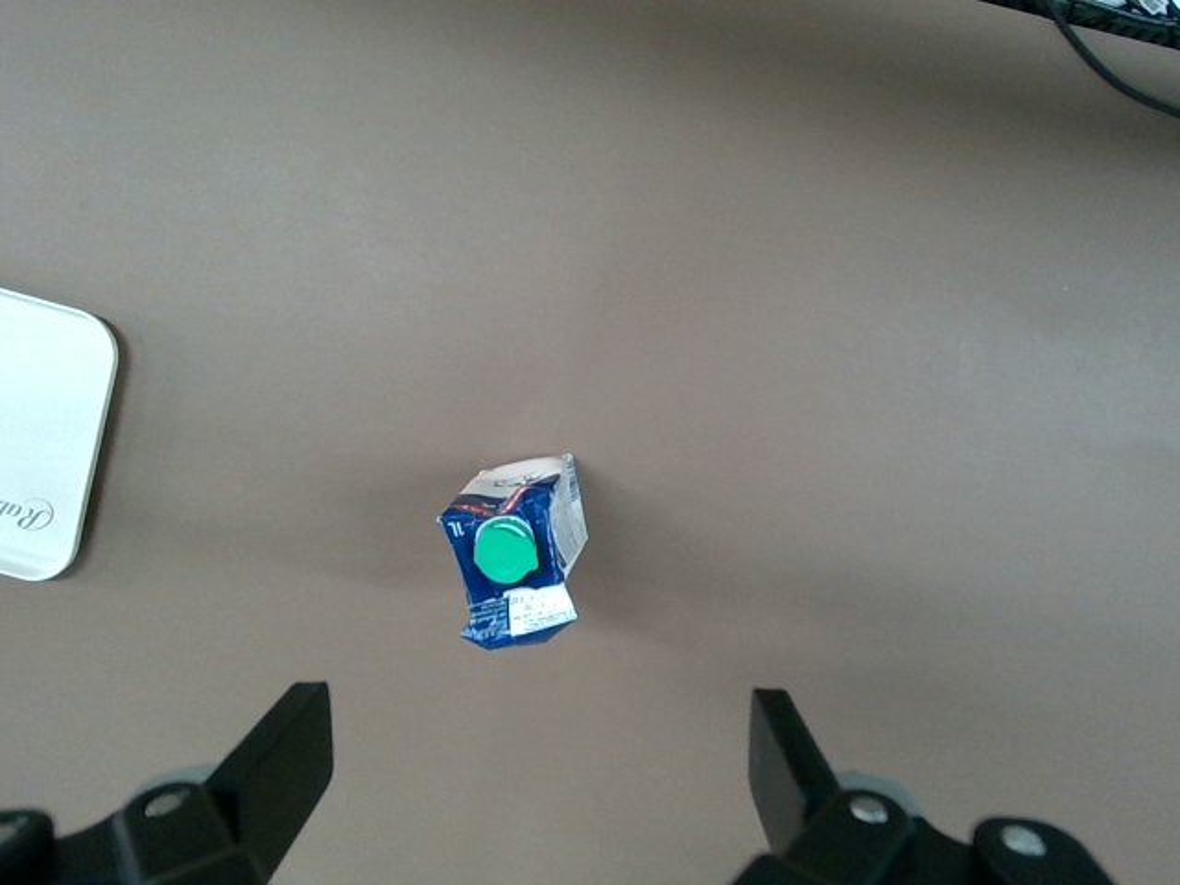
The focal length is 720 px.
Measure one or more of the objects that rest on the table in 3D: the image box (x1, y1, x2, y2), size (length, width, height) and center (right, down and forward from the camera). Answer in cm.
- blue milk carton: [439, 454, 588, 649]; [8.2, 6.8, 19.5]; [-3.8, 5.7, 46.8] cm

